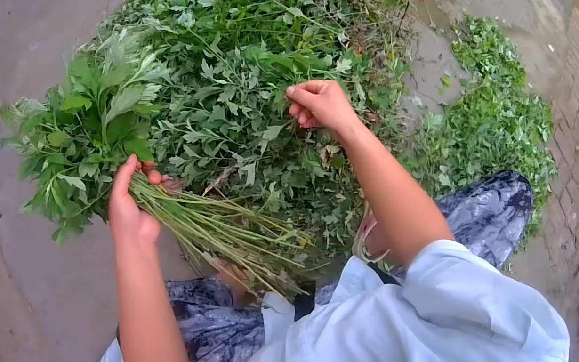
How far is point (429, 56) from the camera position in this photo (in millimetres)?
935

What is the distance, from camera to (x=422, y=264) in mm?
299

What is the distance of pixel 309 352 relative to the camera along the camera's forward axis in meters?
0.24

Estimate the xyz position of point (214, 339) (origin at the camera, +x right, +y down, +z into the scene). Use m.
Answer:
(-0.110, 0.241, 0.376)

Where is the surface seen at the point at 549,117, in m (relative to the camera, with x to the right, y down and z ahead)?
(1.252, -0.263, 0.927)

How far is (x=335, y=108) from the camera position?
387 millimetres

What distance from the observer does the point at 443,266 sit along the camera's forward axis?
0.27 meters

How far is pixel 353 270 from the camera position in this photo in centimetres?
42.0

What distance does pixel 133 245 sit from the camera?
0.957 ft

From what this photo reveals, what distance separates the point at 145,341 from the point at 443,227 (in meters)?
0.41

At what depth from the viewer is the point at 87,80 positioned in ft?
0.79

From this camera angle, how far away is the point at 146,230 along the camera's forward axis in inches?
12.09

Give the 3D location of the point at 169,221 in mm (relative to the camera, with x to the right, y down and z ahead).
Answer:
(-143, 50, 323)
